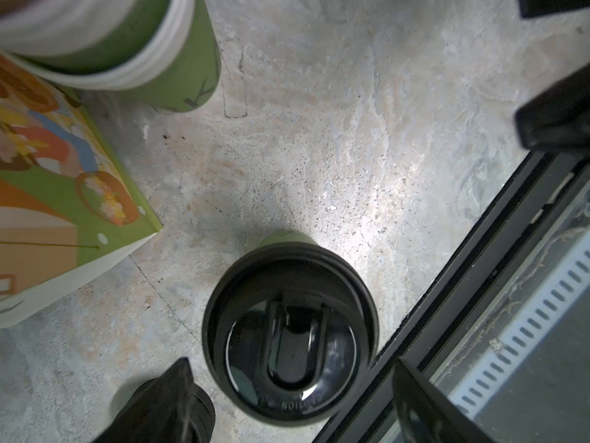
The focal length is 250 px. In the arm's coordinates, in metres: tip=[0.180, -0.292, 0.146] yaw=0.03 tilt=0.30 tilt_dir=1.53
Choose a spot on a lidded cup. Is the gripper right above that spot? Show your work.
Lidded cup: at (290, 337)
Where the gripper would land: (291, 353)
Offset right in the image ≈ 0.000 m
Offset up in the image ≈ 0.007 m
Image right, in the arm's axes = (cos(yaw), sin(yaw)) = (cos(0.03), sin(0.03)) = (1.000, 0.030)
Image up, in the arm's axes = (-sin(yaw), cos(yaw)) = (-0.030, 1.000)
Move = offset right × image right + offset up × image up = 0.000 × (1.000, 0.030) + 0.007 × (-0.030, 1.000) = (0.000, 0.007) m
Goal = tip + move = (0.180, -0.292) + (0.000, 0.007) = (0.180, -0.285) m
Length of the move = √(0.000² + 0.007²) = 0.007 m
Lined up (within 0.02 m)? 0.007 < 0.02, so yes
